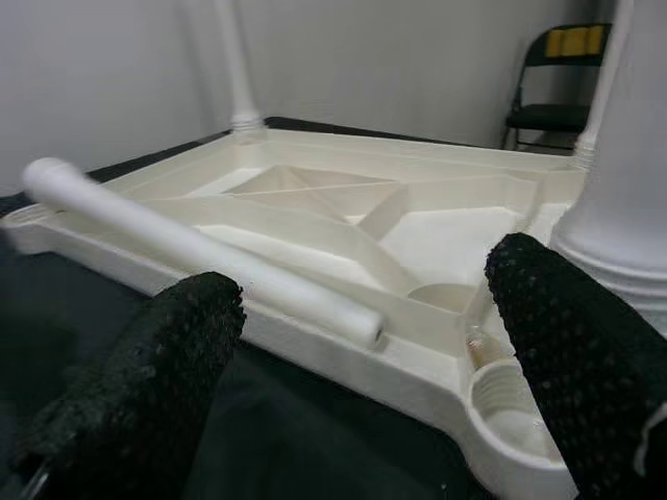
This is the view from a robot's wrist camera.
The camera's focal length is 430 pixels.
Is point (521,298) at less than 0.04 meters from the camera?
nope

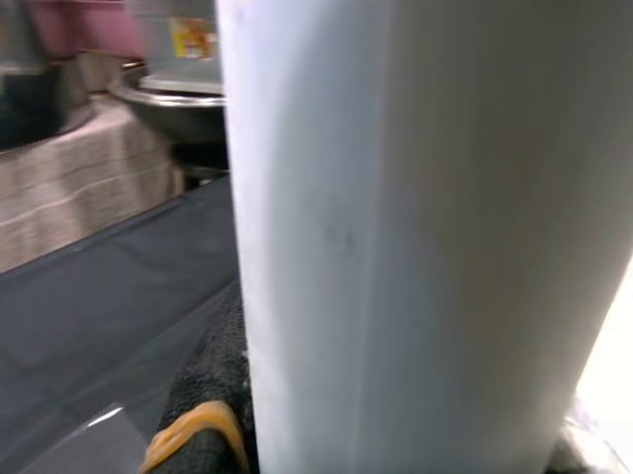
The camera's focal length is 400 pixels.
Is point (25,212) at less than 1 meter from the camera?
yep

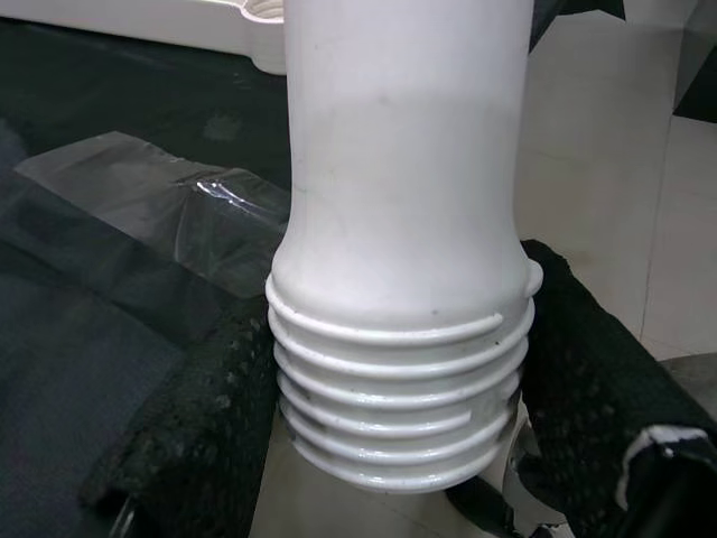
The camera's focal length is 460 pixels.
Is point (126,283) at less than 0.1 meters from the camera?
nope

